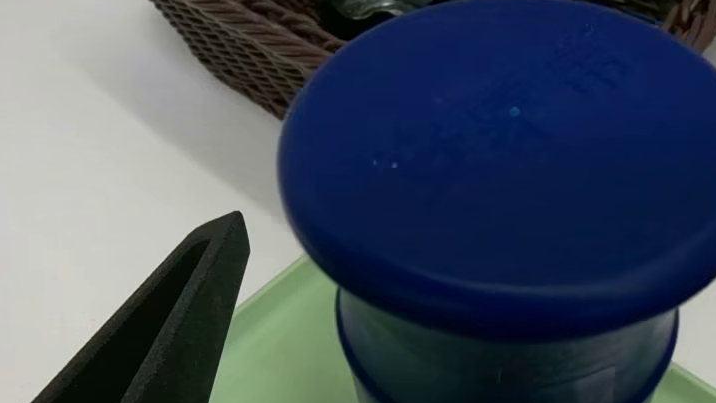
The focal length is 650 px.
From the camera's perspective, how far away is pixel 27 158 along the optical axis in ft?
1.201

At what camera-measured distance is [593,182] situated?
0.060 metres

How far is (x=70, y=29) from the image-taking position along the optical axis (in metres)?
0.454

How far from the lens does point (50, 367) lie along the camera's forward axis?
0.270 m

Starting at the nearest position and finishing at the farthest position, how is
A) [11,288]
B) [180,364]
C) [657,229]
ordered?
[657,229], [180,364], [11,288]

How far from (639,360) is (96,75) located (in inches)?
15.76

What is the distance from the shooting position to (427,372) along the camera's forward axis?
0.072m

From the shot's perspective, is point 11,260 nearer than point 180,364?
No

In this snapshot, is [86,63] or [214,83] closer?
[214,83]

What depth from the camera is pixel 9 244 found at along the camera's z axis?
1.056 ft

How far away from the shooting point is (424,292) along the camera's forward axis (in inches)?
2.18

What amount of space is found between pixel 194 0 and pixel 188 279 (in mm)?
183

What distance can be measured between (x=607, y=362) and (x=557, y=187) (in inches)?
0.84

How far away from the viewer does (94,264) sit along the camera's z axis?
0.307 m

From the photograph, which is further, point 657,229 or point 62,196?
point 62,196

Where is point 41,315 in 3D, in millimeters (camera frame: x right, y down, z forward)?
(-133, 49, 290)

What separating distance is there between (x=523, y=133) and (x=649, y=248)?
0.72 inches

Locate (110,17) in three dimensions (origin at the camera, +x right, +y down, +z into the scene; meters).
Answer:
(-0.160, -0.119, 0.460)

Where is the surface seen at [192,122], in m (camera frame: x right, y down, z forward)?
(-0.088, -0.042, 0.371)

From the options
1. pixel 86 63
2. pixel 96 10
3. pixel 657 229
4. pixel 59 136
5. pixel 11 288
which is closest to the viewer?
pixel 657 229

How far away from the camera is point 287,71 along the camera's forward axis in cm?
28.4

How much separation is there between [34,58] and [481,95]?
425 mm

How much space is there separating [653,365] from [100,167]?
1.071ft
